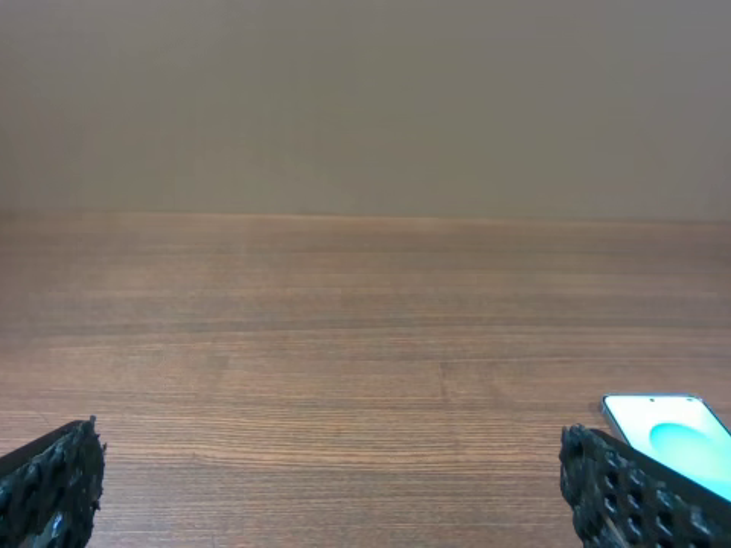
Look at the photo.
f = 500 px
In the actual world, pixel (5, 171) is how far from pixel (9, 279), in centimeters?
20.7cm.
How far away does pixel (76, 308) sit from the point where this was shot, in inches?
16.9in.
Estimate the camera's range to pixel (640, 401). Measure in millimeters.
347mm.
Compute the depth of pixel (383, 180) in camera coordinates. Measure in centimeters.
61.4cm.
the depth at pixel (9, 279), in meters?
0.466m.
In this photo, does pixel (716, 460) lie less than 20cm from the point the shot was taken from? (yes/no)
No.
